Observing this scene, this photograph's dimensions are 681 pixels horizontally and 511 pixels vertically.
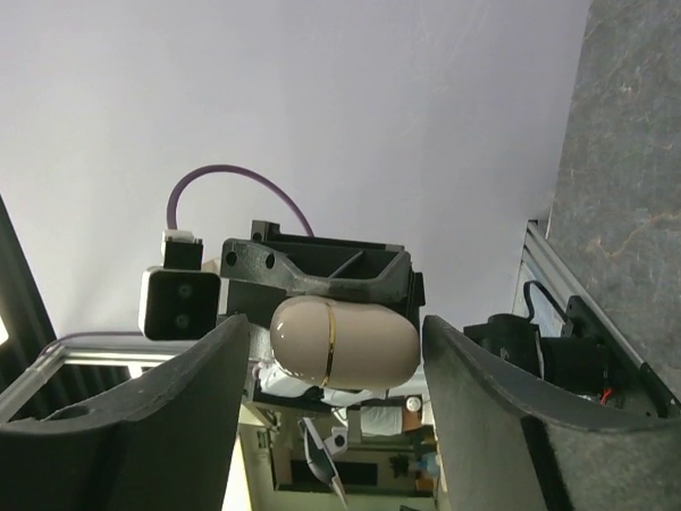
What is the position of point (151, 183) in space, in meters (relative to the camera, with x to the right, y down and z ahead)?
(-0.321, -0.122, 0.754)

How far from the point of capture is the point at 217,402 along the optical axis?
104 mm

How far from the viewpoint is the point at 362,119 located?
0.68 metres

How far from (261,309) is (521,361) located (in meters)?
0.31

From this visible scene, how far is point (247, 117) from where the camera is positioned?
2.276ft

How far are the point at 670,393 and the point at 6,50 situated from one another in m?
0.95

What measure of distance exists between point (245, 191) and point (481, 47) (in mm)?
422

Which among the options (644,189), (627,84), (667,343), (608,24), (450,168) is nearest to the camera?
(667,343)

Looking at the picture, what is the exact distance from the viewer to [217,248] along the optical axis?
797 mm

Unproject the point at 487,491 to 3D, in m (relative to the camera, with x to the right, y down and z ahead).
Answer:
(0.028, 0.044, 0.082)

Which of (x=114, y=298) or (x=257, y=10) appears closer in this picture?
(x=257, y=10)

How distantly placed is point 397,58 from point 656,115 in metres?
0.35

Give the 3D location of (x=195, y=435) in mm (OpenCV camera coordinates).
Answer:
(-29, 36, 89)

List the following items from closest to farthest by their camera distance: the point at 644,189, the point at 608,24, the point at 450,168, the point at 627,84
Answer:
the point at 644,189 < the point at 627,84 < the point at 608,24 < the point at 450,168

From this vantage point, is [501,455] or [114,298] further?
[114,298]

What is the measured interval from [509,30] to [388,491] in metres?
5.08

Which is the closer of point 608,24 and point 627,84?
point 627,84

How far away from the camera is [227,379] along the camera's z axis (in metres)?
0.11

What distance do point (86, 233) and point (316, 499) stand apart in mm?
4723

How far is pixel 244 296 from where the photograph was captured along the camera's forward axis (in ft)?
0.81

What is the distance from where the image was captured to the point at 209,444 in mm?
98

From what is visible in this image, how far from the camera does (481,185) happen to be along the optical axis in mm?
717

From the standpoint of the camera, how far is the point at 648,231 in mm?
410
